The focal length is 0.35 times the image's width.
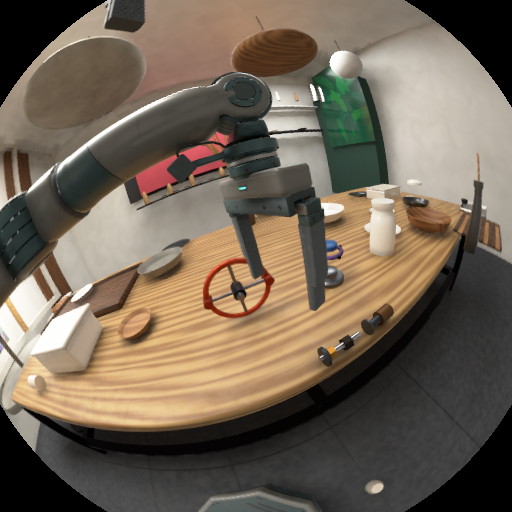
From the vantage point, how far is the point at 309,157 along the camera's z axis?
11.725 feet

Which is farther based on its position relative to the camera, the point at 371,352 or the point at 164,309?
the point at 371,352

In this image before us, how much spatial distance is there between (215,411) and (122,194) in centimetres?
376.6

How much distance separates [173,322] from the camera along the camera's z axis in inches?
22.87

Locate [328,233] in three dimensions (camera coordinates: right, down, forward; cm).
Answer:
(40.5, -12.6, 93.5)

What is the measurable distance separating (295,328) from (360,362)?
3.025 feet

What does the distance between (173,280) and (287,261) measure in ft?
1.987

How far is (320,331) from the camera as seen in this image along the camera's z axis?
16.37 inches

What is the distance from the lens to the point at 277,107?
2.751 m

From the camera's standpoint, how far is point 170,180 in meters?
2.777

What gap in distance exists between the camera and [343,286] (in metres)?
0.539

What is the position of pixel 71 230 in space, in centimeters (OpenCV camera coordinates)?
(-404.2, -55.9, 237.1)

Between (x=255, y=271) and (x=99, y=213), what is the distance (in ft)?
13.083

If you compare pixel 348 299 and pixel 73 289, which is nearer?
pixel 348 299

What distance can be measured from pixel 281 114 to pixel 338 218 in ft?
11.407

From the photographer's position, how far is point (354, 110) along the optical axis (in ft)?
6.930

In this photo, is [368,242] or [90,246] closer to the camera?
[368,242]

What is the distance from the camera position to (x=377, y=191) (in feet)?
4.172

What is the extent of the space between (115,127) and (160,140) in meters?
0.057

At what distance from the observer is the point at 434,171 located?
5.212ft

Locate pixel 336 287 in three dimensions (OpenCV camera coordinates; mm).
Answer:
(267, 105, 545)

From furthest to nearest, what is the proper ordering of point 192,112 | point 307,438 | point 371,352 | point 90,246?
point 90,246, point 371,352, point 307,438, point 192,112

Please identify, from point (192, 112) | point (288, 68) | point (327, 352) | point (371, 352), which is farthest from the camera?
point (288, 68)
